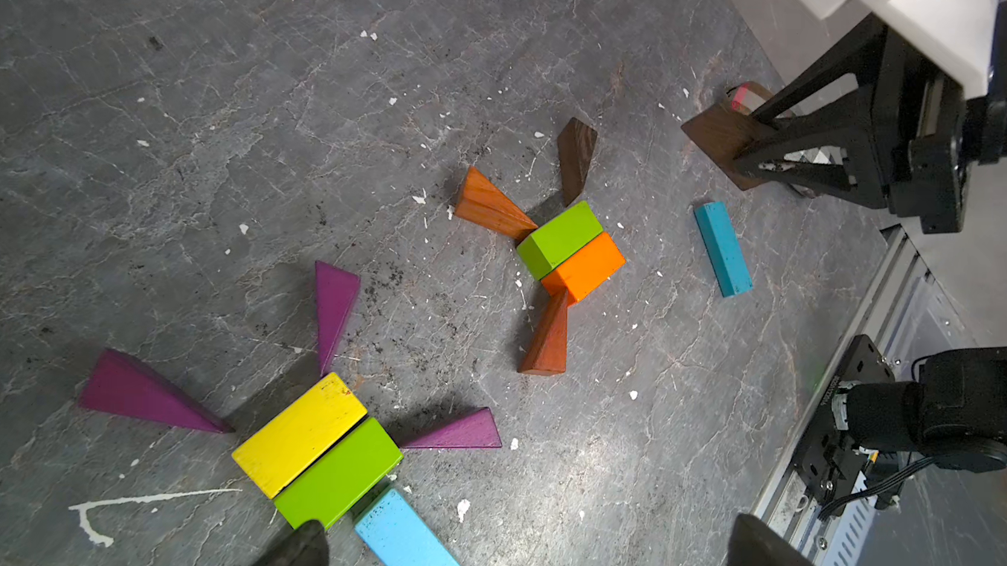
Taking depth into account, what's the distance between the yellow brick near 326,412 and the orange brick near 596,261? Reply in plain English.
Answer:
The orange brick near 596,261 lies at a distance from the yellow brick near 326,412 of about 0.208 m.
narrower than 0.01 m, the yellow brick near 326,412? Yes or no?
Answer:
no
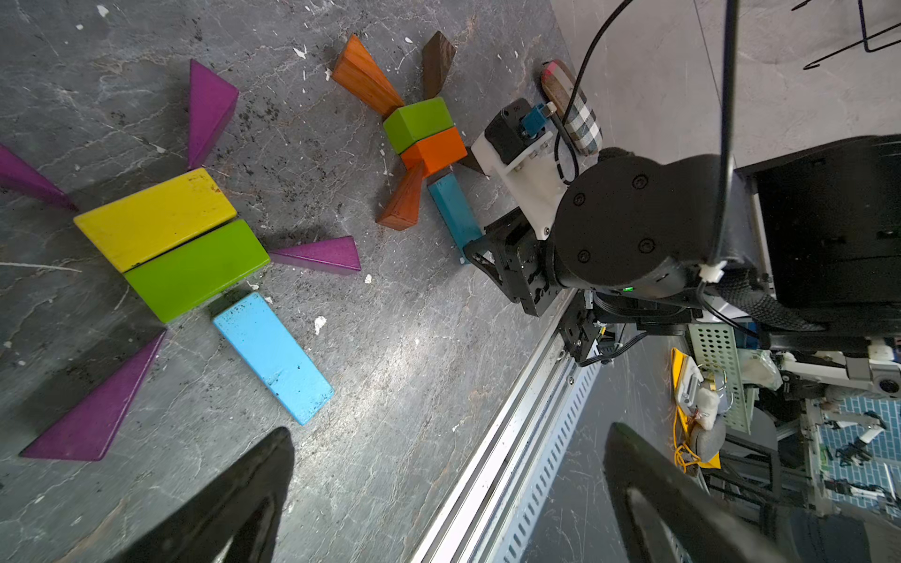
Taking depth into account, what's the distance between the green brick near 208,264 and the yellow brick near 155,219? Reply in plain English.
Answer:
The yellow brick near 155,219 lies at a distance from the green brick near 208,264 of about 0.031 m.
